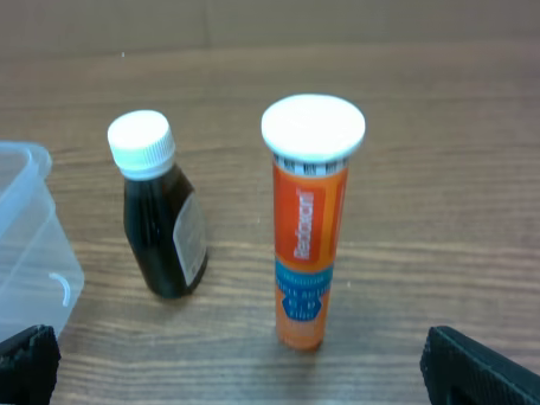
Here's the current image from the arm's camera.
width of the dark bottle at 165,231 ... 0.038 m.
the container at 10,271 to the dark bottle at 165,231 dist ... 0.076 m.
